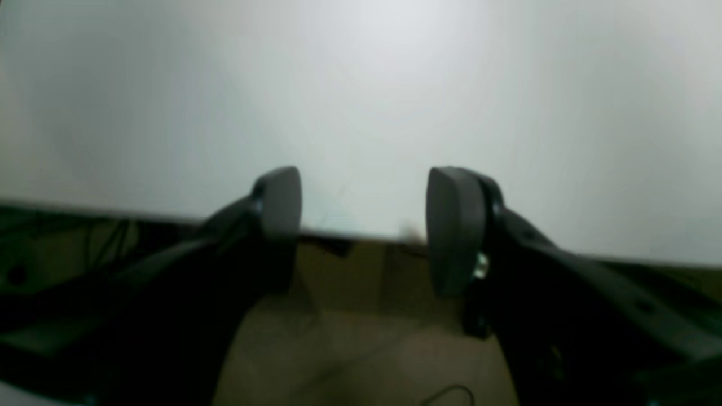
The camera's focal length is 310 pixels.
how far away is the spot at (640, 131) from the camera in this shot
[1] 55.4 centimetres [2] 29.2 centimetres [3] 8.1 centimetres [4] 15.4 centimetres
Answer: [4] 15.4 centimetres
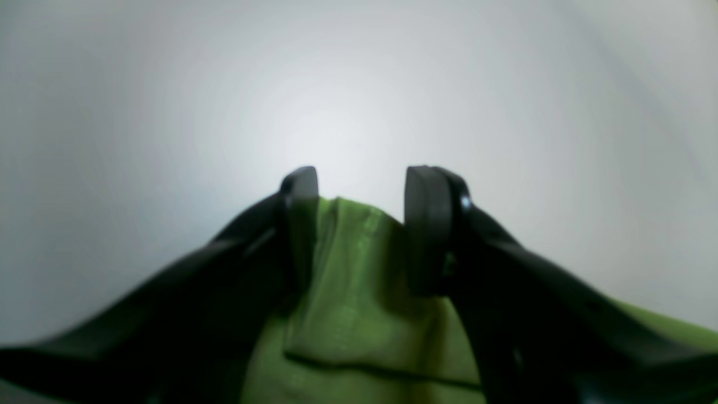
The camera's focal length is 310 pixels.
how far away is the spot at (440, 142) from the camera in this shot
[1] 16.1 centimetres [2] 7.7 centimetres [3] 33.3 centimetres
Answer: [1] 16.1 centimetres
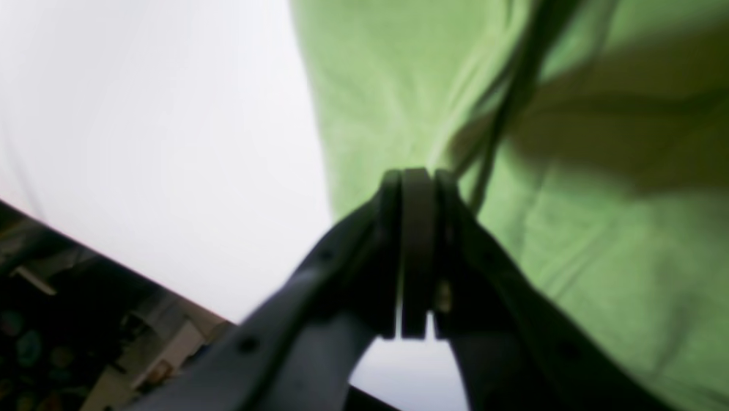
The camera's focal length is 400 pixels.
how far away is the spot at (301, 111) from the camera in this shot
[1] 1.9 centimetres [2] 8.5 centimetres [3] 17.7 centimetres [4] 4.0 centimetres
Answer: [3] 17.7 centimetres
